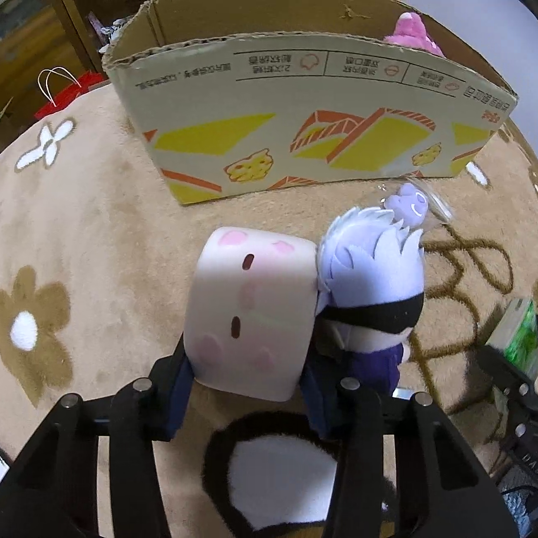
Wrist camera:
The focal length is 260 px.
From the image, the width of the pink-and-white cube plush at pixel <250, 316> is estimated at 5cm.
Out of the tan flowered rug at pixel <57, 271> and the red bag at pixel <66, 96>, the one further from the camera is the red bag.
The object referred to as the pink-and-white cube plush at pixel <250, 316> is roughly 7cm long.
